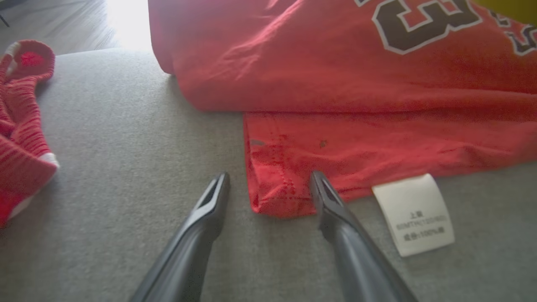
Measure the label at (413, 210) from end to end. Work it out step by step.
True size ≈ 3.1 cm
Endpoints: (403, 179), (427, 251)
Apparent size = √((427 - 403)² + (251 - 179)²) = 76 px
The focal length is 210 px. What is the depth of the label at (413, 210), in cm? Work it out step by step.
Depth = focal length · true size / apparent size = 210 · 3.1 / 76 = 8.6 cm
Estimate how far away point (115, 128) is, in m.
0.133
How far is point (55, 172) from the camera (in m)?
0.103
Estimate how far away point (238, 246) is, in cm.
8.8
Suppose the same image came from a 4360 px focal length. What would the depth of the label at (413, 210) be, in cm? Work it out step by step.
Depth = focal length · true size / apparent size = 4360 · 3.1 / 76 = 177.8 cm
